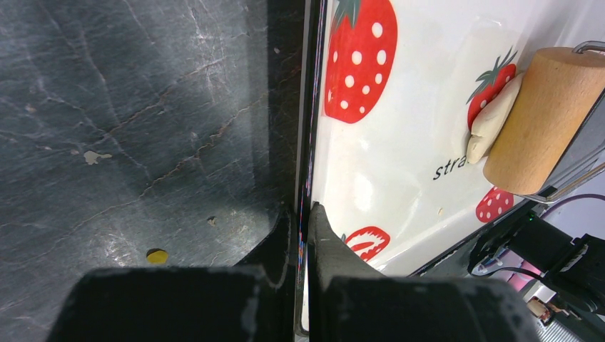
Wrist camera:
I need the distance between the fingertips and the tan wooden roller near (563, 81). Give it in m. Return JSON.
Answer: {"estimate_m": 0.171}
Q: how far are the fingertips from the dough near (490, 120)? Give it in m. Return JSON.
Answer: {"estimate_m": 0.144}
